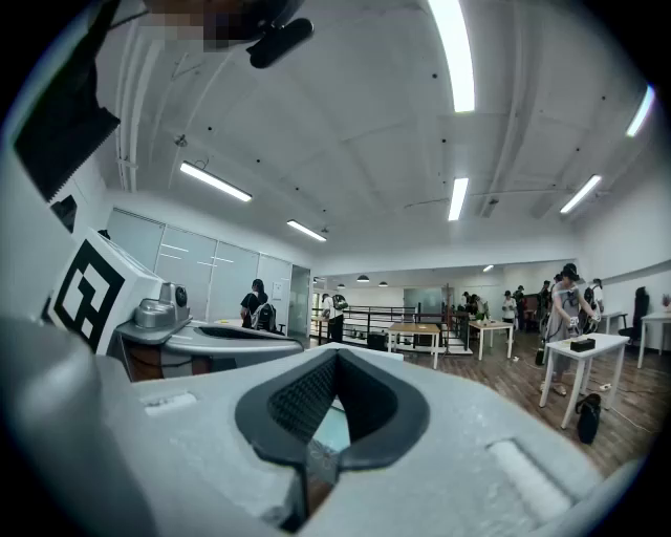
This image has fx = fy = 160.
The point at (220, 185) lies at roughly 1.857 m from the camera.
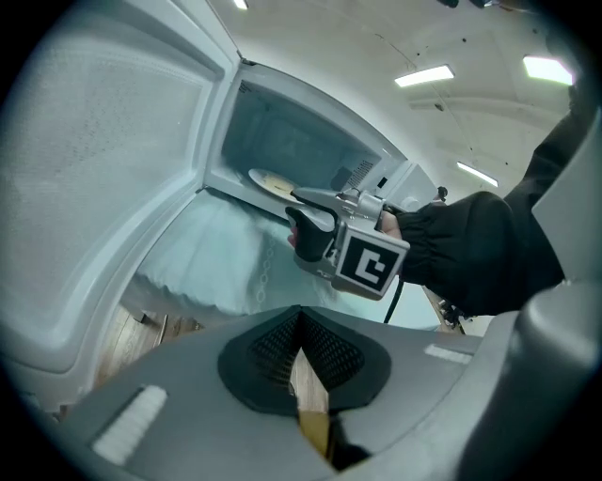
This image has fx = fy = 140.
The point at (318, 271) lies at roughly 0.177 m from the camera.
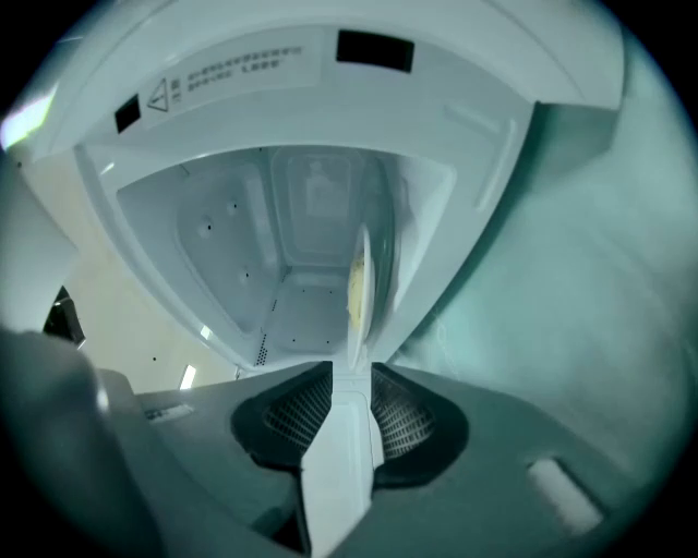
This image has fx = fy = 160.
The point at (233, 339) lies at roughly 0.190 m from the camera.
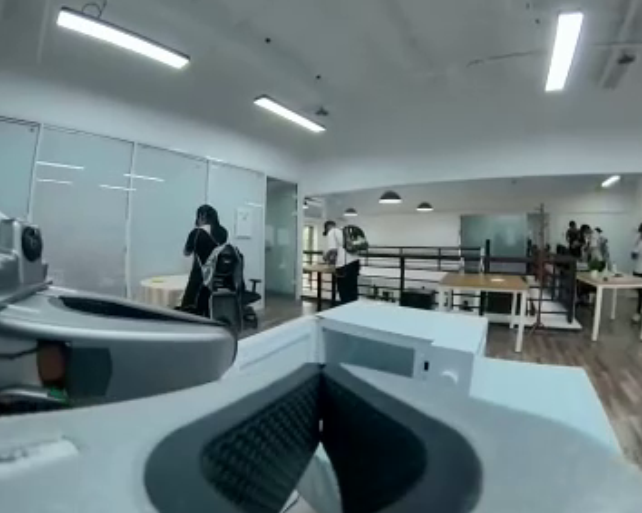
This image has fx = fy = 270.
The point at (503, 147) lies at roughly 3.094 m from the camera.
